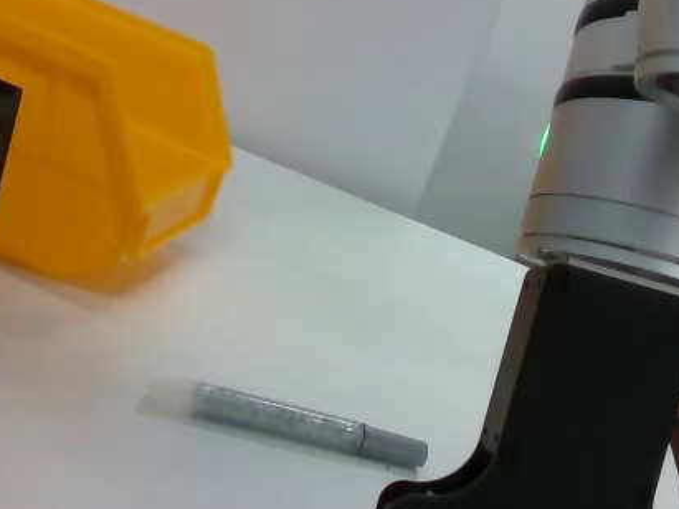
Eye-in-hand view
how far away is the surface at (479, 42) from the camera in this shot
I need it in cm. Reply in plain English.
The camera sees the surface at (479, 42) at a depth of 85.3 cm.
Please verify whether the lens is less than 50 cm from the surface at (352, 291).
No
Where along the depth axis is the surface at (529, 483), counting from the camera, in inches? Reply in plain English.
The surface at (529, 483) appears at a camera distance of 10.1 in.
